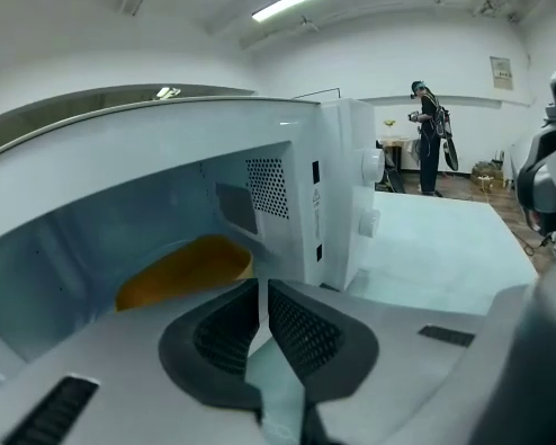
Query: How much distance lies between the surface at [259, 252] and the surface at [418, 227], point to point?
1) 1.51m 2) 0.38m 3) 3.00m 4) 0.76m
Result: 2
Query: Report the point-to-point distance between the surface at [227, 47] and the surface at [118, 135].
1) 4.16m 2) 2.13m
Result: 1
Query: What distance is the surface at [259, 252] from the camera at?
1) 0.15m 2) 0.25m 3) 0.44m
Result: 2
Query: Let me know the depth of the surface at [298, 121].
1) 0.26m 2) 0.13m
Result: 2
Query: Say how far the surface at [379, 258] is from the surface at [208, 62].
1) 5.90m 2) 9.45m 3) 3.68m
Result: 3
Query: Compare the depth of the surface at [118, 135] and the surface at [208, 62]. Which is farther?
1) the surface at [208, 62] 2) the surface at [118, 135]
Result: 1
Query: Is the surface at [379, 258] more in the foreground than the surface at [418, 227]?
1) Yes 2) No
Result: 1
